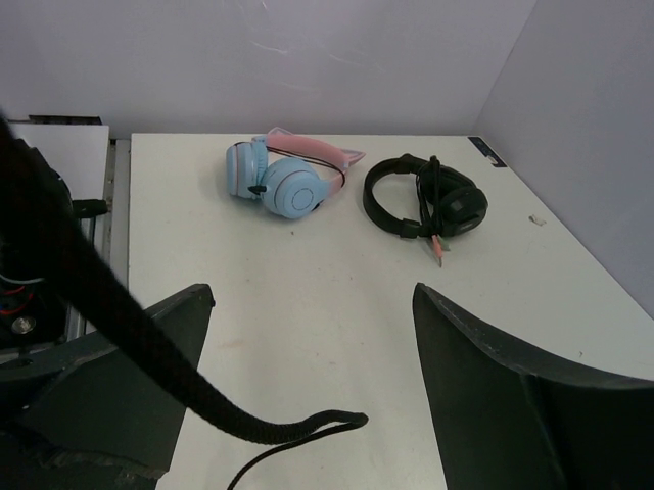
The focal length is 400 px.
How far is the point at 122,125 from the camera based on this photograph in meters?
0.655

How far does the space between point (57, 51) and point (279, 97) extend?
328mm

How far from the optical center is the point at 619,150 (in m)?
0.608

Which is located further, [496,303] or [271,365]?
[496,303]

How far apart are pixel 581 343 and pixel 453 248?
209mm

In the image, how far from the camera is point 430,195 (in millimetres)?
626

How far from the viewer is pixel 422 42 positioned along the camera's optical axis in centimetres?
70.5

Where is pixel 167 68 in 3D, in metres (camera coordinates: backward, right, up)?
(-0.613, -0.248, 0.281)

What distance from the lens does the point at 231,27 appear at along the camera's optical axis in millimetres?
596

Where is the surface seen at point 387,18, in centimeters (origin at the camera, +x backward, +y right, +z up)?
(-65.7, 10.0, 38.4)

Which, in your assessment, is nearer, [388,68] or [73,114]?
[73,114]

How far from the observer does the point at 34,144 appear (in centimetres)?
57.3

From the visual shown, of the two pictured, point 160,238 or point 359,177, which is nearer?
point 160,238

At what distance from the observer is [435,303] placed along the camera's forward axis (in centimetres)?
12.2

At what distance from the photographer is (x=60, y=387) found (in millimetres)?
66

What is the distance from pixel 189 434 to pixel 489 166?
709 mm

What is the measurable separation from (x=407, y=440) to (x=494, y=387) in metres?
0.355
